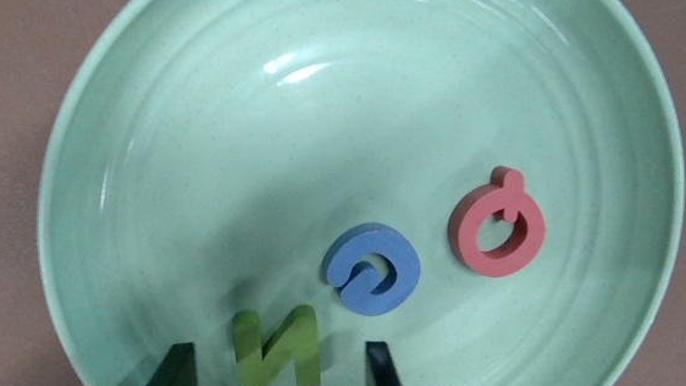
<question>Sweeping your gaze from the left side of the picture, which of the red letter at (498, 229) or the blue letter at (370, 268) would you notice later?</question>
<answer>The red letter</answer>
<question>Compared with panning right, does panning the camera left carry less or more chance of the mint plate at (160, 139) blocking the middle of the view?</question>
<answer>More</answer>
